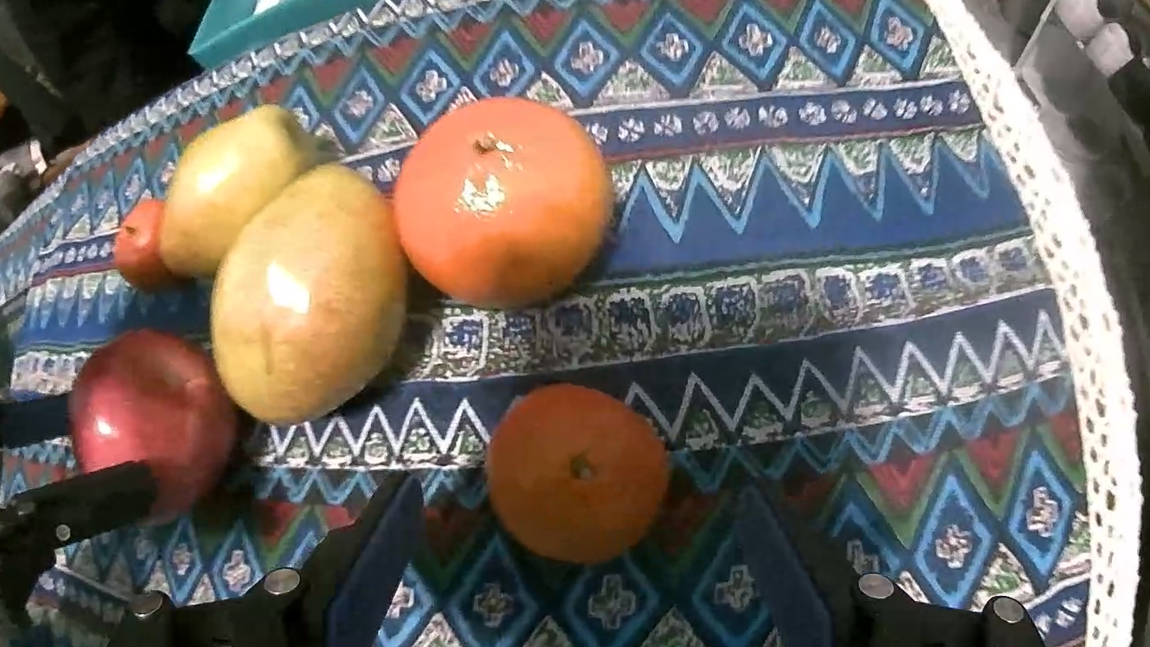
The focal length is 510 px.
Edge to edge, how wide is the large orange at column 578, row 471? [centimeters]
4.5 centimeters
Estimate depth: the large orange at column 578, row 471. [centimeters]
11.0 centimeters
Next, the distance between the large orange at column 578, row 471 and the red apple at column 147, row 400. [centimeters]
14.3 centimeters
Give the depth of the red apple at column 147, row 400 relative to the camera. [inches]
4.8 inches
